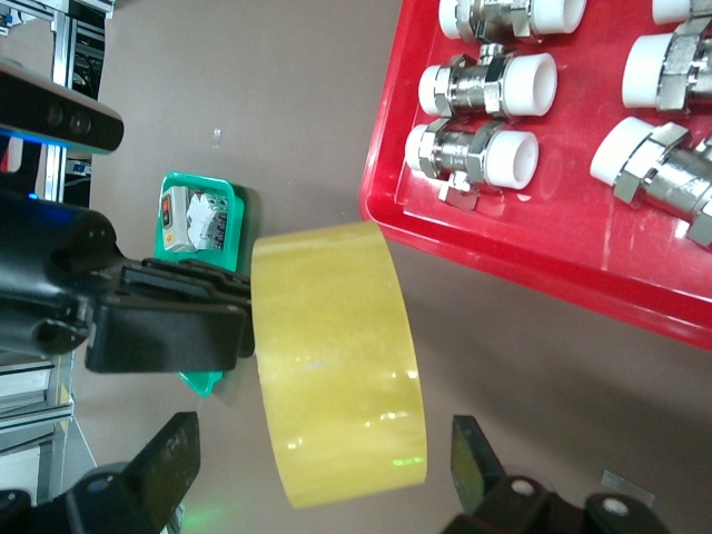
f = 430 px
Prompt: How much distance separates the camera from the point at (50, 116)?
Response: It's roughly 8.1 in from the lens.

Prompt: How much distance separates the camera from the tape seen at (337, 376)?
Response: It's roughly 5.8 in from the lens.

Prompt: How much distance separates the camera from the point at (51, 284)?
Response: It's roughly 7.8 in from the lens.

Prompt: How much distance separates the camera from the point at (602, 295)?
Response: It's roughly 11.0 in from the lens.

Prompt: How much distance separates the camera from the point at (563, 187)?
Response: It's roughly 12.6 in from the lens.

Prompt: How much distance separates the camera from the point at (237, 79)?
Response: It's roughly 25.8 in from the lens.

